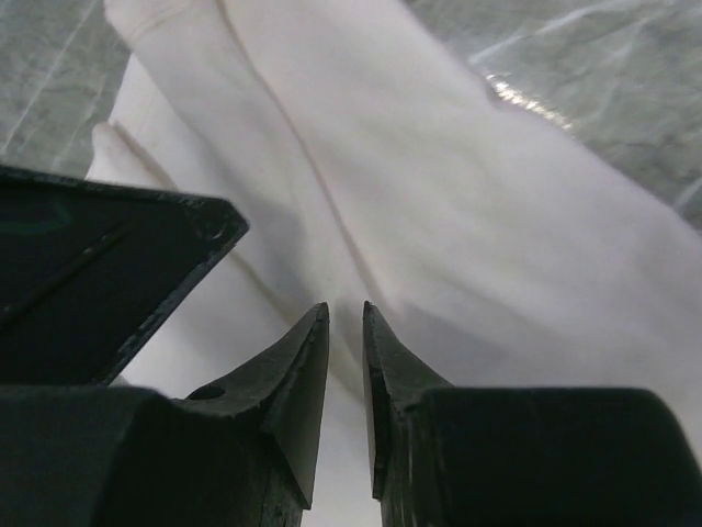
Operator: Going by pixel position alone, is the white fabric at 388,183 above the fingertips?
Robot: yes
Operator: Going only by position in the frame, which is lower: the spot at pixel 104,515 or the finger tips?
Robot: the spot at pixel 104,515
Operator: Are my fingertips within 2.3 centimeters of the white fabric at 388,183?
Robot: no
